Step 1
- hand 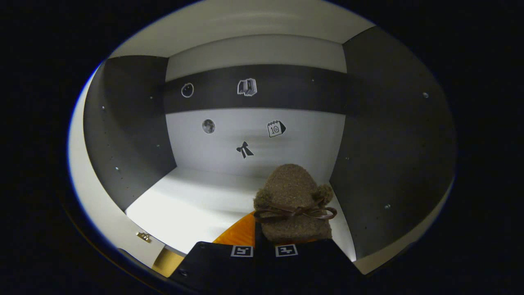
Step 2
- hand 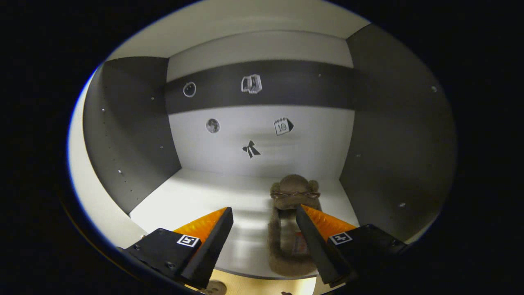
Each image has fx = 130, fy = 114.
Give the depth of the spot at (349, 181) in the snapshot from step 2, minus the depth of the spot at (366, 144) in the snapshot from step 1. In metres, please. 0.074 m
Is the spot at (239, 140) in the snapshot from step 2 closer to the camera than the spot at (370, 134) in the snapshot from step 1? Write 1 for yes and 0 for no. 0
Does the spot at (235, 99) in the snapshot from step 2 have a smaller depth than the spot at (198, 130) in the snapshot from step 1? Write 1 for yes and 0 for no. 1
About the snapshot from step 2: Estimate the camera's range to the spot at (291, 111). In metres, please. 0.265 m
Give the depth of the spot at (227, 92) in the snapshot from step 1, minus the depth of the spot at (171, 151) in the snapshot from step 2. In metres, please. -0.069 m
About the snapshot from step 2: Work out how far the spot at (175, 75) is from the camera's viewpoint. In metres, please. 0.248 m
